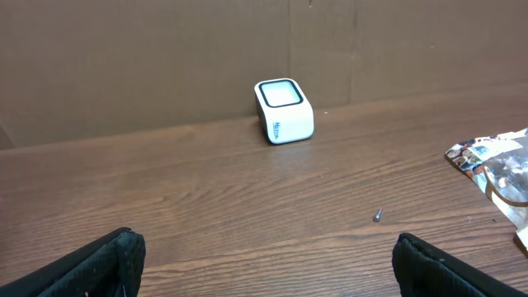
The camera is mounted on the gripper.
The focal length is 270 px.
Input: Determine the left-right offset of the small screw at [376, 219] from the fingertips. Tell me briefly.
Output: Just about 13.5 cm right.
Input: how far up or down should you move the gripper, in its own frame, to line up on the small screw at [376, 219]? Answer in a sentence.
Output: It's 14.5 cm down.
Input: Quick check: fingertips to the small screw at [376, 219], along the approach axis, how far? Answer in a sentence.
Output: That'd be 18.1 cm.
